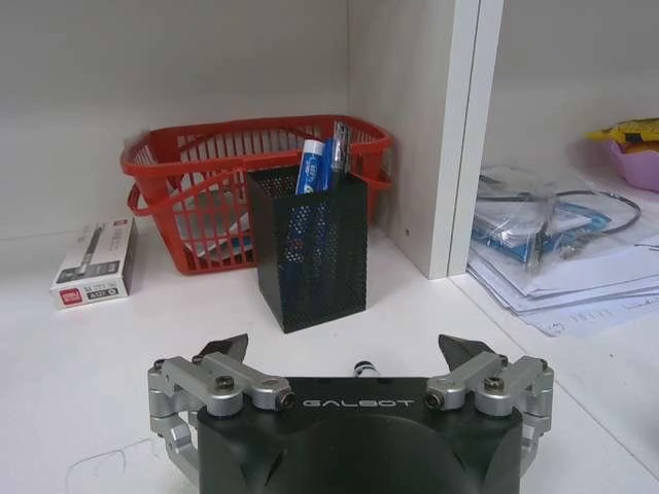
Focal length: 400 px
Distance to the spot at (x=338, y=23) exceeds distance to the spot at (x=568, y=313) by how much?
155 mm
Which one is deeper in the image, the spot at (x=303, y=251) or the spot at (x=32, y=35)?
the spot at (x=32, y=35)
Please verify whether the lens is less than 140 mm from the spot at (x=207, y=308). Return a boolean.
false
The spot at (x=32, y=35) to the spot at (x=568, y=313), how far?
564 mm
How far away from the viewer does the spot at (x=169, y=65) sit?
445 mm
